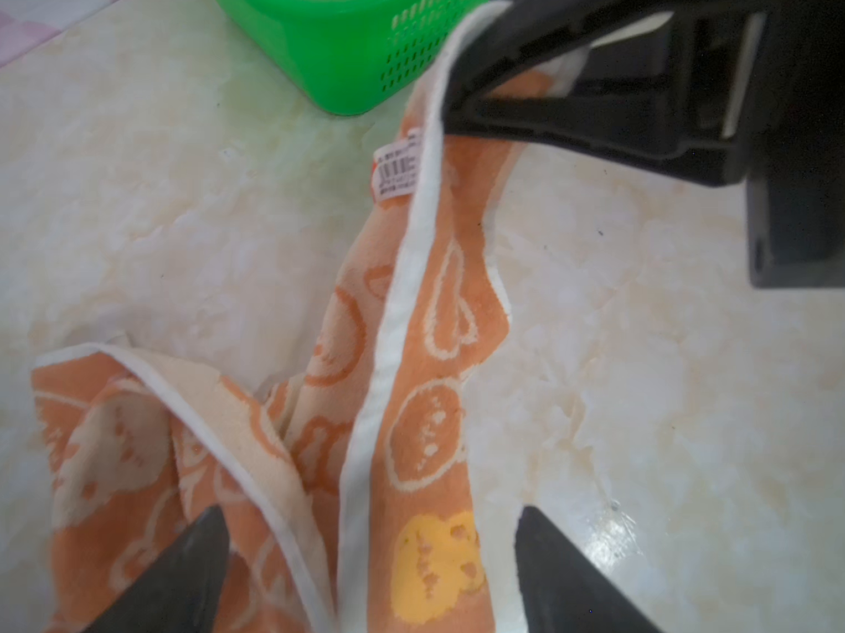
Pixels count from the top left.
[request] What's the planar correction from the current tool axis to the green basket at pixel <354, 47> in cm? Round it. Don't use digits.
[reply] Left one centimetre and up twelve centimetres.
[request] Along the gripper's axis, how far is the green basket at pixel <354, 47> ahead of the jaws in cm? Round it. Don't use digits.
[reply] Twenty centimetres.
